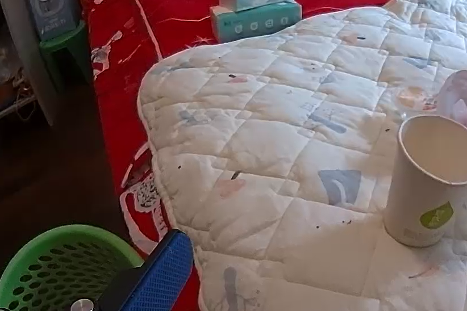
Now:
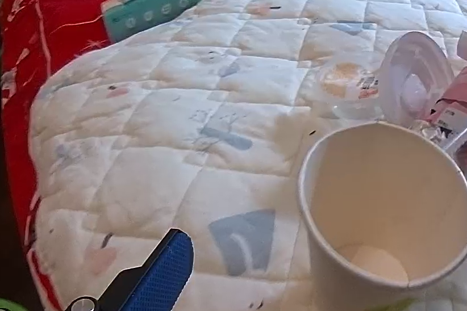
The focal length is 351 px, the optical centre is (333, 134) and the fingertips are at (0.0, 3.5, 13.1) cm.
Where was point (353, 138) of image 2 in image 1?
[428, 121]
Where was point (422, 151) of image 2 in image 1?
[463, 135]
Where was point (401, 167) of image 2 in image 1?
[451, 141]
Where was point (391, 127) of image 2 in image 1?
[447, 119]
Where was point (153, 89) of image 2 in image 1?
[267, 83]
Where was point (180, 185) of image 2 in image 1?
[297, 146]
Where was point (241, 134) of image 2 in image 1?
[338, 123]
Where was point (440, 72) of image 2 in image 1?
out of view
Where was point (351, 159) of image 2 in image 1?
[422, 134]
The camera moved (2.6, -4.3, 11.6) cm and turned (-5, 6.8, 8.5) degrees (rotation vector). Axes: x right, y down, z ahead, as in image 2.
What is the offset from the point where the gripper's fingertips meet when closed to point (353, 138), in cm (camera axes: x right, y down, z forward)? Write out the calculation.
Match in image 1: (428, 121)
Lens distortion: small
With the camera's turn undone = (428, 121) rotated by (5, -6.8, -8.5) degrees = (380, 80)
Parallax in y = 80 - 138 = -58 px
Pixels from centre = 80 - 134 = -54 px
Depth = (focal length * move down - pixels from centre * move ahead) / parallax = (351 * (-4.3) - (-54) * 11.6) / (-58) = (-1509.3 - (-626.4)) / (-58) = -882.9 / (-58) = 15.2 cm
Right of the camera = (x - centre x) * depth / focal length = (353 - 333) * 15.2 / 351 = 0.9 cm
Down from the camera = (y - centre y) * depth / focal length = (138 - 134) * 15.2 / 351 = 0.2 cm
From the fingertips = (right, down, depth) - fingertips = (0.9, 0.2, 15.2) - (0.0, 3.5, 13.1) = (0.9, -3.3, 2.1) cm
Between the fingers? no
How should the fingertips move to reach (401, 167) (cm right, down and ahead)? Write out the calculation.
Match in image 1: (451, 141)
Lens distortion: small
With the camera's turn undone = (451, 141) rotated by (5, -6.8, -8.5) degrees = (404, 97)
Parallax in y = 97 - 167 = -70 px
Pixels from centre = 97 - 134 = -37 px
Depth = (focal length * move down - pixels from centre * move ahead) / parallax = (351 * (-4.3) - (-37) * 11.6) / (-70) = (-1509.3 - (-429.2)) / (-70) = -1080.1 / (-70) = 15.4 cm
Right of the camera = (x - centre x) * depth / focal length = (401 - 333) * 15.4 / 351 = 3.0 cm
Down from the camera = (y - centre y) * depth / focal length = (167 - 134) * 15.4 / 351 = 1.4 cm
From the fingertips = (right, down, depth) - fingertips = (3.0, 1.4, 15.4) - (0.0, 3.5, 13.1) = (3.0, -2.1, 2.3) cm
Between the fingers? no
